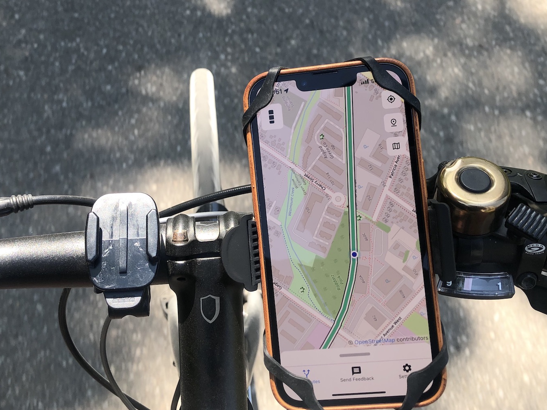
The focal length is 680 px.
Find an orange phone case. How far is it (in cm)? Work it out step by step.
Location: (259, 233)
Edges: (322, 67), (362, 408)
Apparent size = √((362 - 322)² + (408 - 67)²) = 343 px
True size ≈ 15.1 cm
Depth = focal length · true size / apparent size = 680 · 15.1 / 343 = 29.9 cm
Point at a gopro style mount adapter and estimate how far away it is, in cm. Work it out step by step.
Location: (123, 251)
Edges: (122, 194), (123, 316)
Apparent size = √((123 - 122)² + (316 - 194)²) = 122 px
True size ≈ 5.3 cm
Depth = focal length · true size / apparent size = 680 · 5.3 / 122 = 29.5 cm
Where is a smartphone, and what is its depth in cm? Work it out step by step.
Location: (344, 237)
Edges: (325, 65), (362, 406)
Apparent size = √((362 - 325)² + (406 - 65)²) = 343 px
True size ≈ 15.2 cm
Depth = focal length · true size / apparent size = 680 · 15.2 / 343 = 30.1 cm
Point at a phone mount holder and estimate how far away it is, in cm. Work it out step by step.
Location: (435, 234)
Edges: (354, 59), (398, 409)
Apparent size = √((398 - 354)² + (409 - 59)²) = 353 px
True size ≈ 15.2 cm
Depth = focal length · true size / apparent size = 680 · 15.2 / 353 = 29.3 cm
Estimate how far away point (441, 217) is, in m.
0.29
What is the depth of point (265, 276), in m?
0.30
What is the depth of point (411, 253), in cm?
29.9
